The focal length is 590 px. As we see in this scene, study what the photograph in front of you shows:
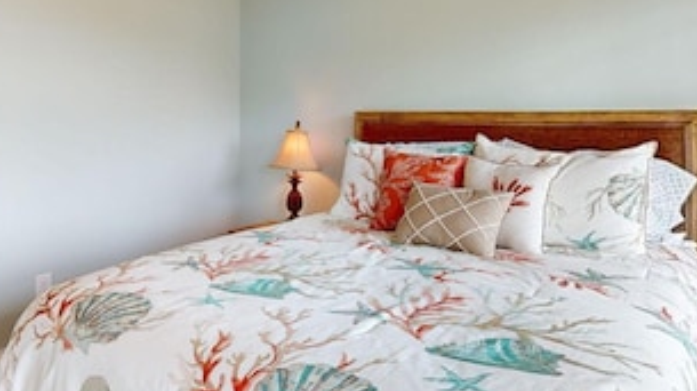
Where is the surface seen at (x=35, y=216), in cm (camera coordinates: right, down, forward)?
(-153, 10, 270)

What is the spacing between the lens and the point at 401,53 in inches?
127

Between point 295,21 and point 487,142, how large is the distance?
1526mm

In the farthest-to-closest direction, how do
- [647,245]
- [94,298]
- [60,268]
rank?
1. [60,268]
2. [647,245]
3. [94,298]

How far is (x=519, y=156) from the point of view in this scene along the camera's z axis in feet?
8.35

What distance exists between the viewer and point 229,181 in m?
3.92

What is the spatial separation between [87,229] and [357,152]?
1.46 metres

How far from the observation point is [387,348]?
127 centimetres

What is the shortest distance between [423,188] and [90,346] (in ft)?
4.44

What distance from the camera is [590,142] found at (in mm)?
2693

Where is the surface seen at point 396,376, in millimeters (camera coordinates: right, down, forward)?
(75, 321, 1161)

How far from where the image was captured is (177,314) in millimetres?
1423

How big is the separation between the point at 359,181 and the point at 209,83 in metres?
1.44

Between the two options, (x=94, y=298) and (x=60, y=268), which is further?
(x=60, y=268)

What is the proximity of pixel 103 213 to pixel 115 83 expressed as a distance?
0.71 meters

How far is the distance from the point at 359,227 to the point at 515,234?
0.65 meters

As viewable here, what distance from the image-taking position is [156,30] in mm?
3233

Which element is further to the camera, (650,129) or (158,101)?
(158,101)

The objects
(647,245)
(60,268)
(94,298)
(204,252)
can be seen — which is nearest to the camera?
(94,298)

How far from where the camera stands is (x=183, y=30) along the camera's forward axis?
3.42 meters

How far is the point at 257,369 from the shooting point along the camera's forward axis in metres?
1.21

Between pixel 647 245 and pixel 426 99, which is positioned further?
pixel 426 99

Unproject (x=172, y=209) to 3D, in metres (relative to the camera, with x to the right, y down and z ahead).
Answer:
(-1.08, 0.08, 3.50)
